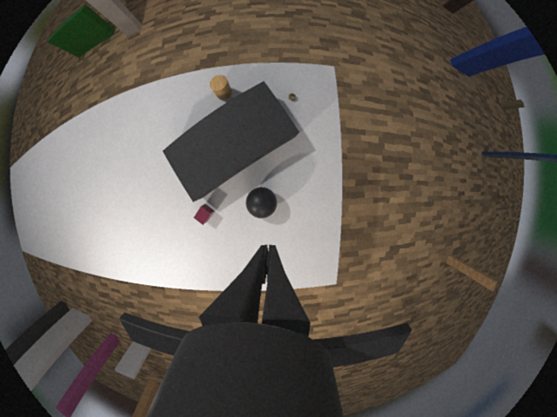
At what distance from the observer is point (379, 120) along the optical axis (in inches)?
41.21

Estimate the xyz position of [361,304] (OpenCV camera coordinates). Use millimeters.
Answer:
(668, 773, 1308)

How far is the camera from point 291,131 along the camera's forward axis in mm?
350

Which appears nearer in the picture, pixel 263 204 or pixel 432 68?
pixel 263 204

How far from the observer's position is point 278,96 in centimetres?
39.2

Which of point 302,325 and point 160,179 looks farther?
point 160,179

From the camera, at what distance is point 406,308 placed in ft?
4.514

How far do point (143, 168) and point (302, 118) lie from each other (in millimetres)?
417

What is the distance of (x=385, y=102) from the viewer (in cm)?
102.2

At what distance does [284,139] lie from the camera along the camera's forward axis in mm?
352

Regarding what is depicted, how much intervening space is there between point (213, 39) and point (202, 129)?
45.41 inches

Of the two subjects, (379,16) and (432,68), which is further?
(432,68)

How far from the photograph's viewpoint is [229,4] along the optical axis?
0.807 meters

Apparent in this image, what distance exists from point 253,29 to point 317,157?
120.3 cm

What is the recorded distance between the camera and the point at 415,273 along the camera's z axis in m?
1.296

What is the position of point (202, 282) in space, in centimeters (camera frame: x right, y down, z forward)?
(-20.8, 20.4, 46.9)

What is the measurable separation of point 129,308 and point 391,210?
2356 millimetres

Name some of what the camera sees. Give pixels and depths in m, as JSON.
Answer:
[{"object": "box", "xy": [230, 141], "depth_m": 0.347}, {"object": "ball", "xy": [261, 202], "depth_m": 0.370}, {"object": "cylinder", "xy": [221, 87], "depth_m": 0.326}, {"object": "block", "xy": [204, 214], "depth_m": 0.402}]
